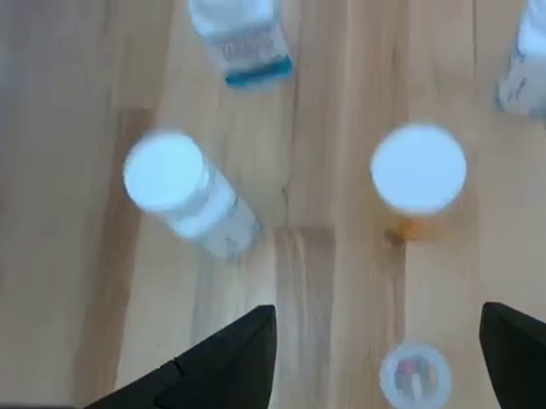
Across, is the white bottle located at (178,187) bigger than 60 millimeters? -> No
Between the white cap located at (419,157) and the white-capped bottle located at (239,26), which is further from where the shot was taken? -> The white-capped bottle
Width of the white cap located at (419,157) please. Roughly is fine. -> 45 millimeters
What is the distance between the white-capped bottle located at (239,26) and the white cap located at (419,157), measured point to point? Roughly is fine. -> 131 millimeters
